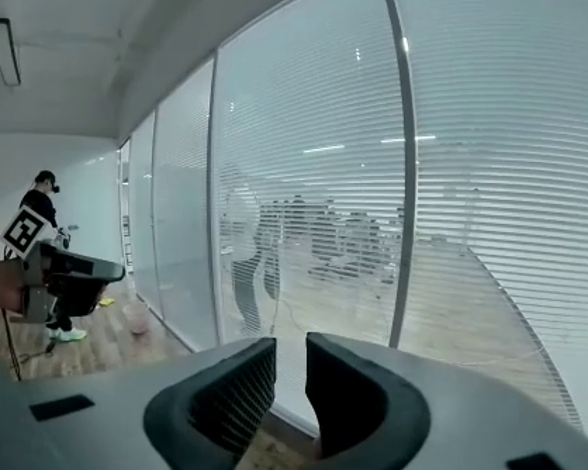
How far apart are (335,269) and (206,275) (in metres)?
1.04

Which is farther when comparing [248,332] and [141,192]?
[141,192]

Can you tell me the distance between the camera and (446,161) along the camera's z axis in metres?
0.61

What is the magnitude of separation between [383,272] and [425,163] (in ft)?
1.40

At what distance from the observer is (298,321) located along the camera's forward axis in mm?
1041

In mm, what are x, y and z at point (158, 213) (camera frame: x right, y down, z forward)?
(-1431, -227, 2006)

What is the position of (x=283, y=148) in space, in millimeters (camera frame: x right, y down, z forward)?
(-52, -429, 1002)

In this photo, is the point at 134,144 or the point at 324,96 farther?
the point at 134,144

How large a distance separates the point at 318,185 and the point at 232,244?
674mm

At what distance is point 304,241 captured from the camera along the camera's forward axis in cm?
98.1

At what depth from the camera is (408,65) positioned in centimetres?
61.5

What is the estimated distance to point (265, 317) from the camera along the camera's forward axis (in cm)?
118.1

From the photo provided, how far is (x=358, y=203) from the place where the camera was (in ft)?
2.68

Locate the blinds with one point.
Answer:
(505, 155)

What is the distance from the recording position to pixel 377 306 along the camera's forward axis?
31.53 inches

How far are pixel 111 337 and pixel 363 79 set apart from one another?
3.11 metres

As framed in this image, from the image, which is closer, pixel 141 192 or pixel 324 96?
pixel 324 96

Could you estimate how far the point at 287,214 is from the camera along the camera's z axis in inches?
40.32
